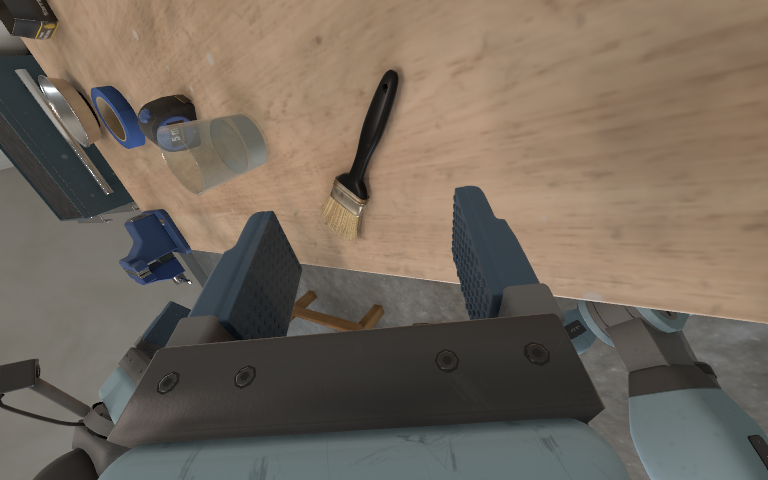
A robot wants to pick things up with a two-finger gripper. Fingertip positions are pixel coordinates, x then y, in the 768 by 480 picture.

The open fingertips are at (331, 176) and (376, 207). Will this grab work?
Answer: Yes

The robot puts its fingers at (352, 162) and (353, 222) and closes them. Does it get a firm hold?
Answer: No

